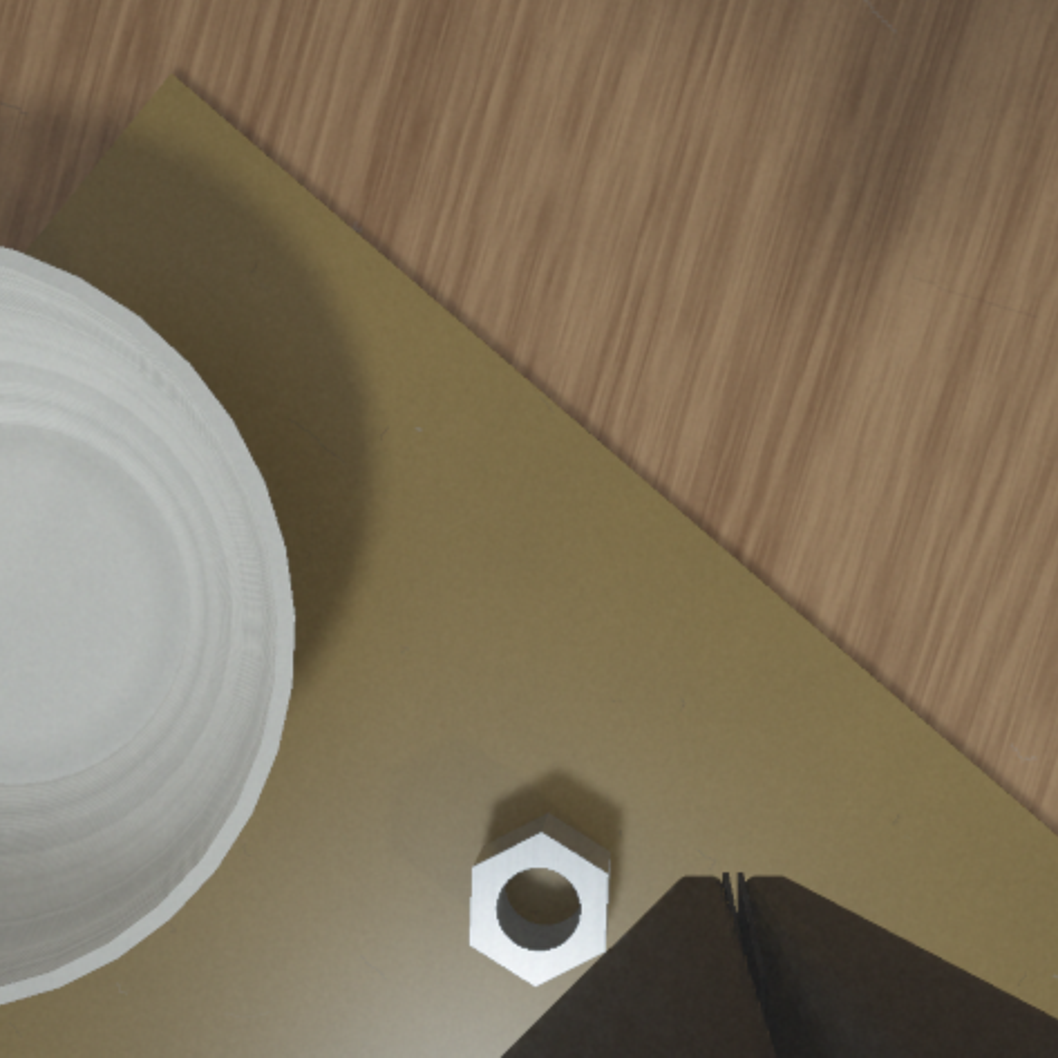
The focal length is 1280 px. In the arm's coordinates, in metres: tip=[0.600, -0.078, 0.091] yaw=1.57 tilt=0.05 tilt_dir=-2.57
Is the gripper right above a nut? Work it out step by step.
Nut: pixel (529, 938)
Where the gripper would land: (703, 707)
Offset right in the picture ≈ -0.034 m
Offset up in the picture ≈ -0.044 m
Picture right, in the arm's axes = (cos(yaw), sin(yaw)) = (cos(1.57), sin(1.57)) = (0.001, 1.000)
Picture up, in the arm's axes = (-sin(yaw), cos(yaw)) = (-1.000, 0.001)
Move = offset right × picture right + offset up × picture up = -0.034 × (0.001, 1.000) + (-0.044) × (-1.000, 0.001) = (0.044, -0.034) m
Target = tip + move = (0.600, -0.078) + (0.044, -0.034) = (0.644, -0.112) m
Length of the move = √(0.044² + (-0.034)²) = 0.056 m
Lined up (within 0.02 m)? 0.056 ≥ 0.02, so no
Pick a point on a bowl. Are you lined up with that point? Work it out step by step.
Bowl: pixel (81, 627)
Where the gripper would land: (703, 707)
Offset right in the picture ≈ -0.122 m
Offset up in the picture ≈ 0.016 m
Picture right, in the arm's axes = (cos(yaw), sin(yaw)) = (cos(1.57), sin(1.57)) = (0.001, 1.000)
Picture up, in the arm's axes = (-sin(yaw), cos(yaw)) = (-1.000, 0.001)
Move = offset right × picture right + offset up × picture up = -0.122 × (0.001, 1.000) + 0.016 × (-1.000, 0.001) = (-0.016, -0.122) m
Target = tip + move = (0.600, -0.078) + (-0.016, -0.122) = (0.584, -0.200) m
Length of the move = √((-0.016)² + (-0.122)²) = 0.123 m
Lined up (within 0.02 m)? 0.123 ≥ 0.02, so no
